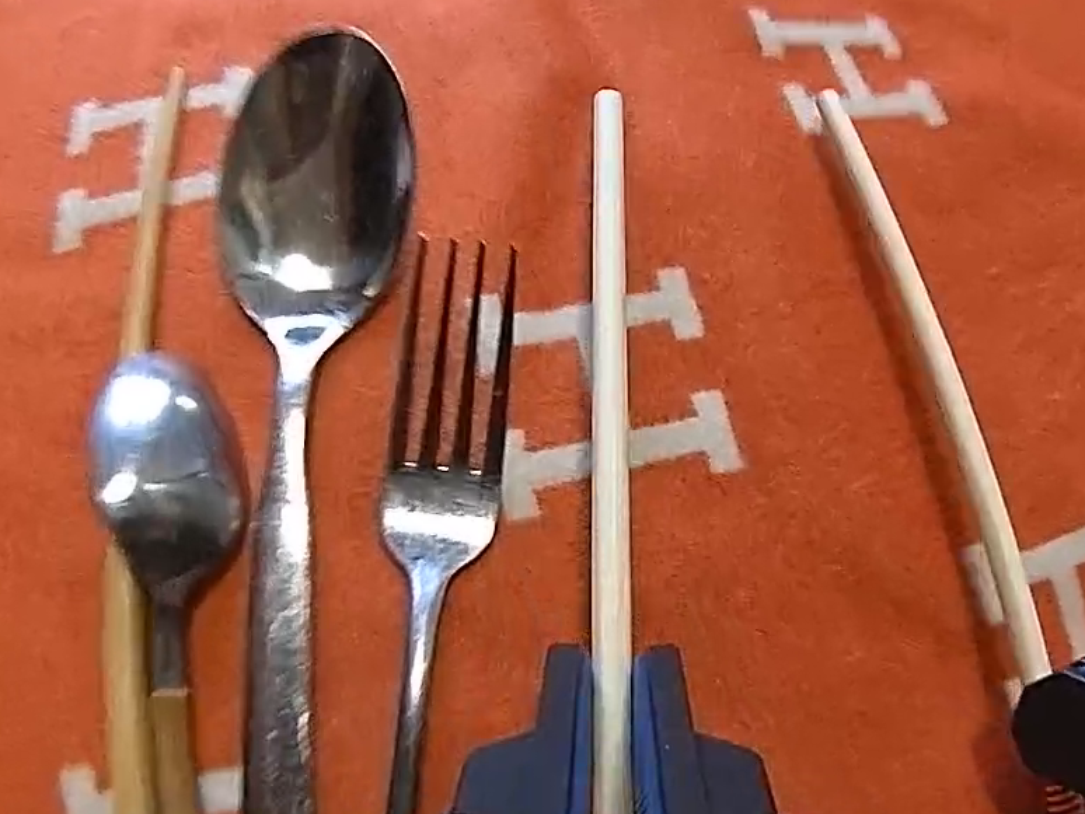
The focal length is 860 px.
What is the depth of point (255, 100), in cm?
15.1
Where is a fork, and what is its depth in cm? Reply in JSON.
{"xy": [439, 503], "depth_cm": 14.8}
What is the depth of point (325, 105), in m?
0.152
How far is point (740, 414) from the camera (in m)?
0.164
